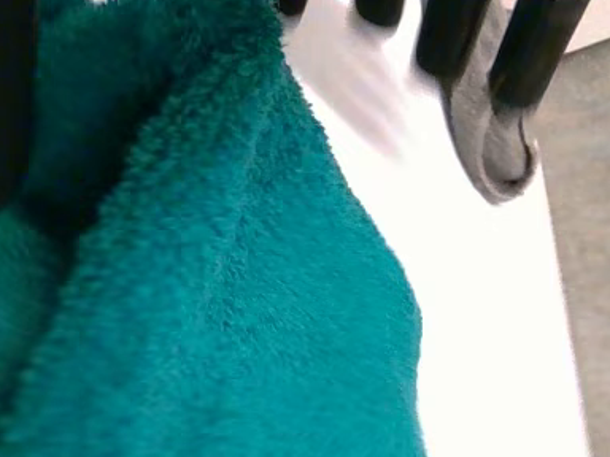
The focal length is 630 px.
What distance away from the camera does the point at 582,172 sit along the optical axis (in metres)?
0.794

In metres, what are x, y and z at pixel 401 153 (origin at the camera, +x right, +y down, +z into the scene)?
(0.061, -0.048, 0.401)

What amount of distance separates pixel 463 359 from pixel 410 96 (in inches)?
7.12

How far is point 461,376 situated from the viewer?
15.40 inches

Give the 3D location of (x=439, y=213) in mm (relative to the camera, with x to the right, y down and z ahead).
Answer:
(91, -11, 431)

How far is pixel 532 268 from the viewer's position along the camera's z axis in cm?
63.4

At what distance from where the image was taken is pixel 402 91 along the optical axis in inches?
16.91

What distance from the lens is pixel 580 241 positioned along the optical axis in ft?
2.487

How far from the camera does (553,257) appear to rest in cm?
74.5

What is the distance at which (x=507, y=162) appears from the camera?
0.510 m

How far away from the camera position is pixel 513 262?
1.859ft

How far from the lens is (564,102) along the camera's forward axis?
2.793ft

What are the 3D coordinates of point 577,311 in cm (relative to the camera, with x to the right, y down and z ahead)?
(30.7, 9.4, 72.5)
